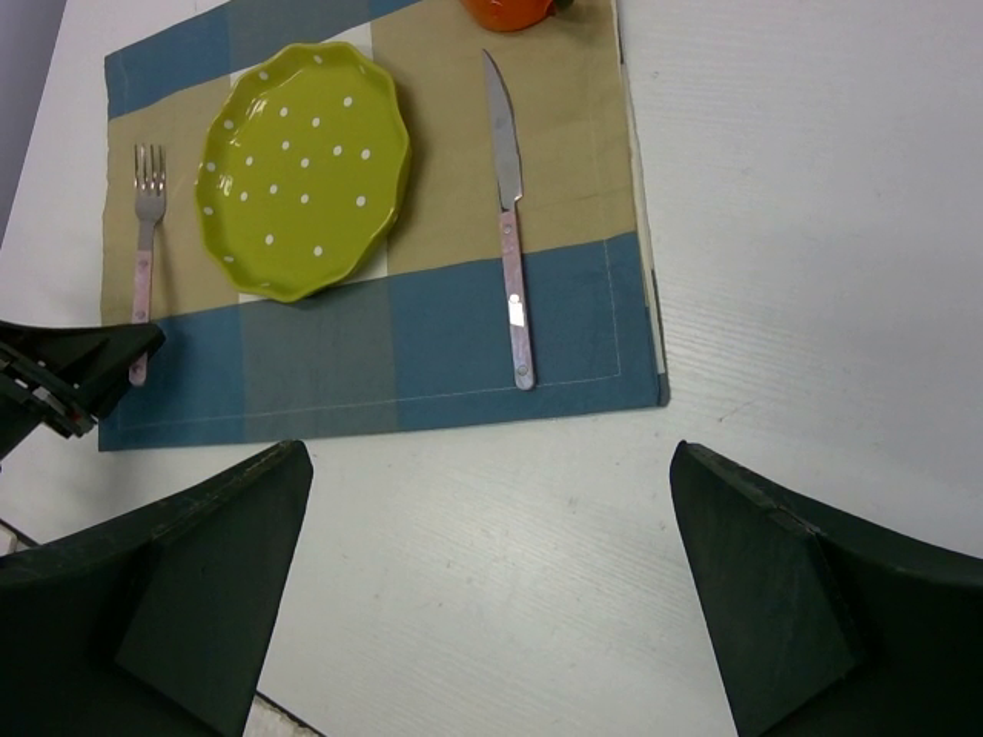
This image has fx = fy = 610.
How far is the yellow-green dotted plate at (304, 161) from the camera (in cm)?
44.5
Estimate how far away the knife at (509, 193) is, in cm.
41.0
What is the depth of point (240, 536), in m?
0.109
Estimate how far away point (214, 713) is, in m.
0.099
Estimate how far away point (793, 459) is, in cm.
31.8
